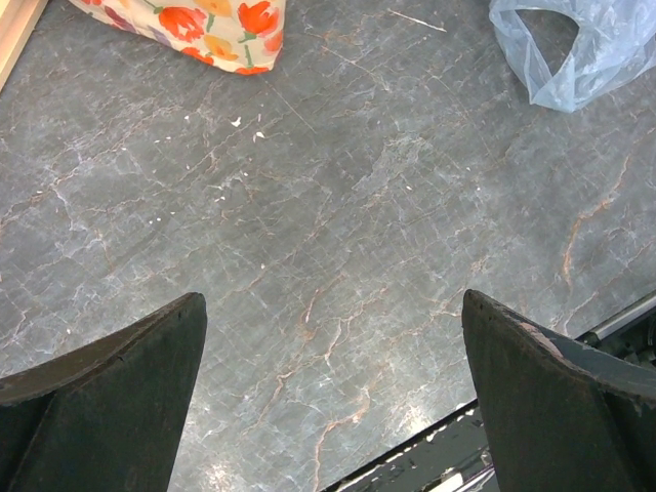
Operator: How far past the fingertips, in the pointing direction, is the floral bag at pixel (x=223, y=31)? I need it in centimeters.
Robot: 26.9 cm.
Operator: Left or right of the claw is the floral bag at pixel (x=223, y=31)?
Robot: Left.
